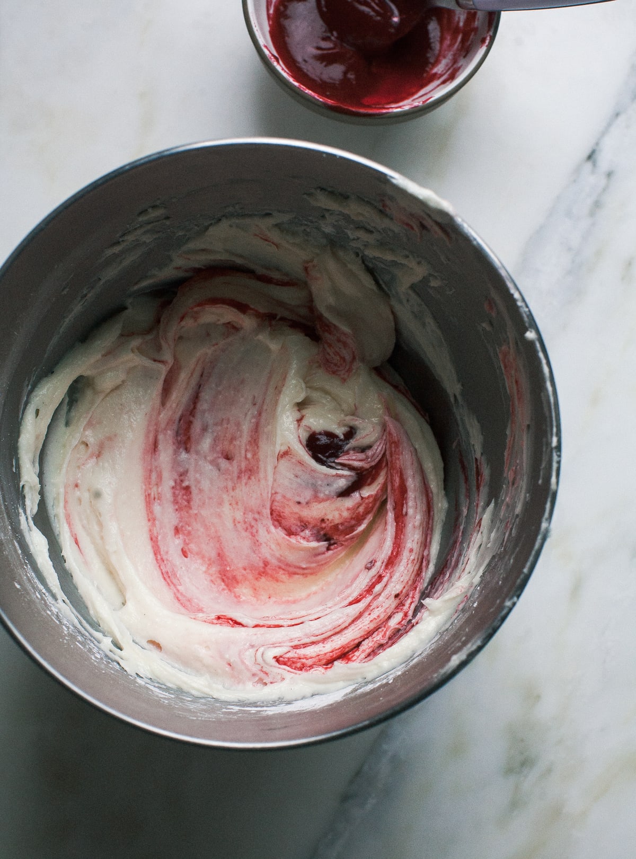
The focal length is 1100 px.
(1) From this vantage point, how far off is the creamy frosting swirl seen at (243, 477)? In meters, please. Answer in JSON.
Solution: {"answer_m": 0.419}
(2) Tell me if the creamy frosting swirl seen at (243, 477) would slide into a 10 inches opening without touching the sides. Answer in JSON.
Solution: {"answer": true}
